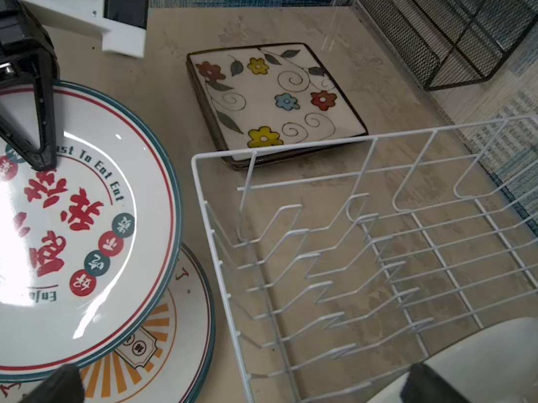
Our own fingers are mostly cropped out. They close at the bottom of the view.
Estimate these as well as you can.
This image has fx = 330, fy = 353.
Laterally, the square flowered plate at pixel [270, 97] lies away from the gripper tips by 1.8in to the right.
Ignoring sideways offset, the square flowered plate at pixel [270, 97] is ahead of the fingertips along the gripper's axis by 17.2in.
